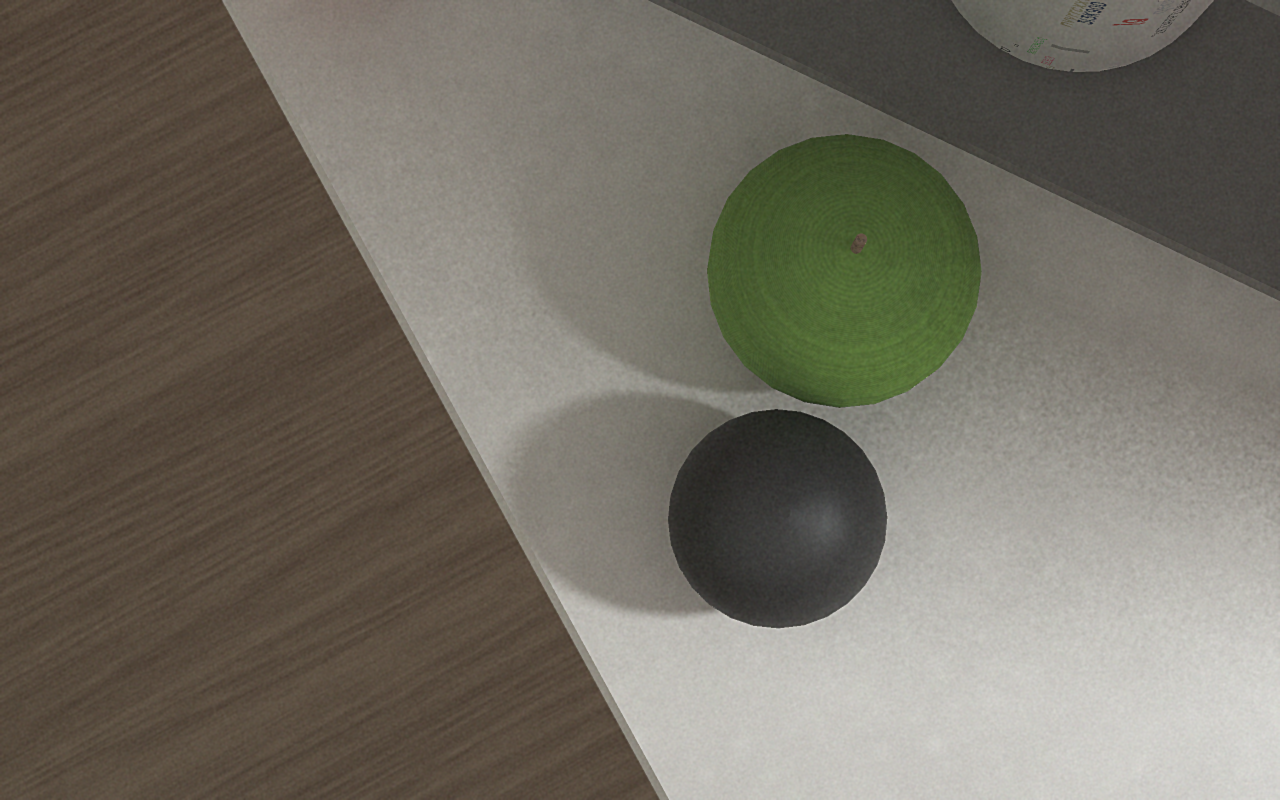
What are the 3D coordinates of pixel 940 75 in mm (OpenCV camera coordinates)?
(73, -79, 508)

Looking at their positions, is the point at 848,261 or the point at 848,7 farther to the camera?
the point at 848,7

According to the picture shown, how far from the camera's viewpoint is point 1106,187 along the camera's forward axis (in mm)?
505

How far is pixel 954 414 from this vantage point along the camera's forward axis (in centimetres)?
50.6

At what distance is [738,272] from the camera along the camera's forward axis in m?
0.463

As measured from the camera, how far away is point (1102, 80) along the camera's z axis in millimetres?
508

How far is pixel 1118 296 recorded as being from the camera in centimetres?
51.0

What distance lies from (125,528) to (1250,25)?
897 millimetres

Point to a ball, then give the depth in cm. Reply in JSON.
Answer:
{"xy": [777, 518], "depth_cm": 45.3}

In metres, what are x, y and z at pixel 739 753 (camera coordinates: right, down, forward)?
(0.024, 0.084, 0.497)

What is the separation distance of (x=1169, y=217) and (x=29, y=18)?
959 millimetres

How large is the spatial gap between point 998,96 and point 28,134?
2.993 feet

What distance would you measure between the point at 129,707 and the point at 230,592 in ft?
0.296

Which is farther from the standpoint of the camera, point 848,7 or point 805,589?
point 848,7

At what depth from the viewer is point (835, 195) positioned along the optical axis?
455mm

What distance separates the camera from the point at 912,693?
49.9 cm

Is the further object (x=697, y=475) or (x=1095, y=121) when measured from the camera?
(x=1095, y=121)

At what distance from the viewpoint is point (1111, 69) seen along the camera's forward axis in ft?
1.666
